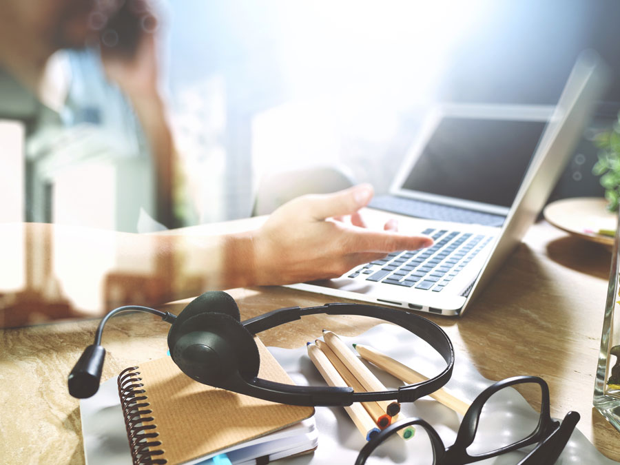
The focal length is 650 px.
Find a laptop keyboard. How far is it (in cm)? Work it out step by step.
Pixel: (426, 261)
Edge pixels: (348, 276), (492, 238)
Size in the image = √((492 - 348)² + (276 - 238)²) = 149 px
Real size ≈ 14.1 cm
Depth = focal length × real size / size in the image = 650 × 14.1 / 149 = 61.5 cm
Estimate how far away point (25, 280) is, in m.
0.528
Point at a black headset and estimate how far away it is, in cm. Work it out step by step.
Pixel: (239, 357)
Edge pixels: (87, 346), (451, 355)
Size in the image = √((451 - 87)² + (355 - 346)²) = 364 px
Real size ≈ 20.8 cm
Depth = focal length × real size / size in the image = 650 × 20.8 / 364 = 37.1 cm
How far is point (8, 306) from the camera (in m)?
0.503
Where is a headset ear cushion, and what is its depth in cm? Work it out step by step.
Pixel: (226, 333)
Edge pixels: (175, 321), (260, 359)
Size in the image = √((260 - 175)² + (359 - 321)²) = 93 px
Real size ≈ 5.3 cm
Depth = focal length × real size / size in the image = 650 × 5.3 / 93 = 37.0 cm
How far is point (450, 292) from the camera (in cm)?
54.5
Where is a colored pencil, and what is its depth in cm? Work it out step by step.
Pixel: (409, 377)
Edge pixels: (354, 344), (467, 408)
Size in the image = √((467 - 354)² + (408 - 344)²) = 130 px
Real size ≈ 8.6 cm
Depth = focal length × real size / size in the image = 650 × 8.6 / 130 = 43.0 cm
